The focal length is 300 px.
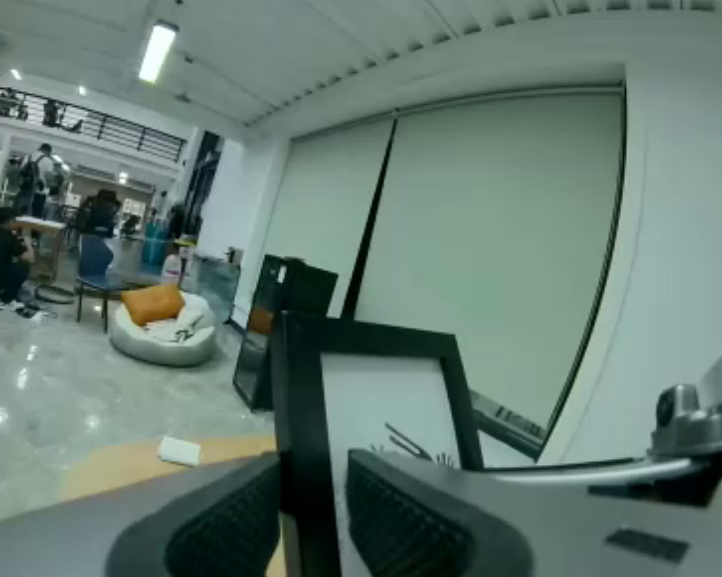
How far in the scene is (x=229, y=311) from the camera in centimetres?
345.8

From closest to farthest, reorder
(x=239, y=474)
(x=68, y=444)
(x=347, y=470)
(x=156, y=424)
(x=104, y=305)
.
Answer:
(x=239, y=474)
(x=347, y=470)
(x=68, y=444)
(x=156, y=424)
(x=104, y=305)

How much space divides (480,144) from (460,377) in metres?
2.12

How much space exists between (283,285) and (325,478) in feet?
5.62

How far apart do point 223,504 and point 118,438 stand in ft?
5.32

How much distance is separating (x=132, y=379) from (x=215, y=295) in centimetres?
182.6

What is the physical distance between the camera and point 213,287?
3277 millimetres

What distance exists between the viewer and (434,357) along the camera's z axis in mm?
149

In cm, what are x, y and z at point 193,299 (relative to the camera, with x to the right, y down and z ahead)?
(-150.8, 9.1, 245.9)

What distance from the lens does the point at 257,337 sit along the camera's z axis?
6.119 ft

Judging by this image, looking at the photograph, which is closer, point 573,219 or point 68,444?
point 68,444

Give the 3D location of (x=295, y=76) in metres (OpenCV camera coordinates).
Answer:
(-0.589, -2.137, 2.629)

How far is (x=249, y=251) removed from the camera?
3506 mm

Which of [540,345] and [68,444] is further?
[540,345]

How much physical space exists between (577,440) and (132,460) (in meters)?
1.65

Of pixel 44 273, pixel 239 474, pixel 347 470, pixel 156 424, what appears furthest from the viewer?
pixel 44 273

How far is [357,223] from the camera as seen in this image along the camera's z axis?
2.56m

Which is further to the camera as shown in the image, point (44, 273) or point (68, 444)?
point (44, 273)

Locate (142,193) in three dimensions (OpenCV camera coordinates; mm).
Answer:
(-3832, -1760, 4395)

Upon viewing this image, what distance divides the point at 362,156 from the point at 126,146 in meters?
4.20

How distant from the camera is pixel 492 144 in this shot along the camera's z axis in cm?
181.3

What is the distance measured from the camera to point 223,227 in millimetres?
4188

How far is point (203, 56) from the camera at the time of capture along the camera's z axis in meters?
2.34
